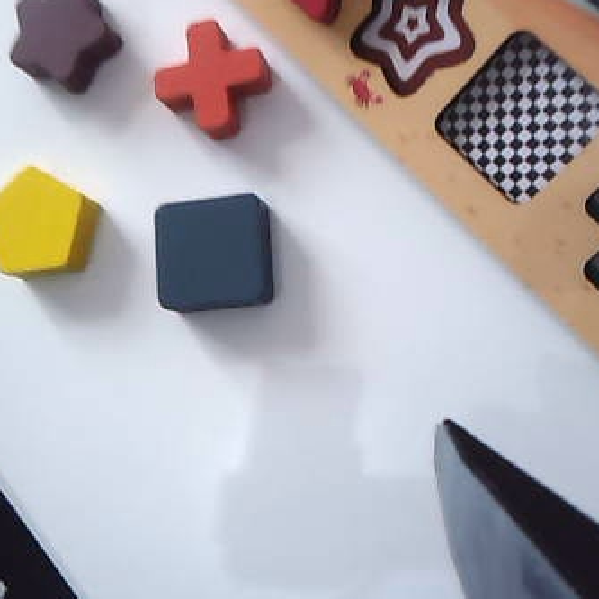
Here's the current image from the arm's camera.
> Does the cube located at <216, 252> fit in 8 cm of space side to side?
Yes.
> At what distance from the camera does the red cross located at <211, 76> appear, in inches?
10.2 in.
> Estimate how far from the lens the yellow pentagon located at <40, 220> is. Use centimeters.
26.7 cm.
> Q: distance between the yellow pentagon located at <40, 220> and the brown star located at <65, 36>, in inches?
2.4 in.
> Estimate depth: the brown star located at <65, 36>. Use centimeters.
27.3 cm.
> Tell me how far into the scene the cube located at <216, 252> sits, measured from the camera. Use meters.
0.250 m.
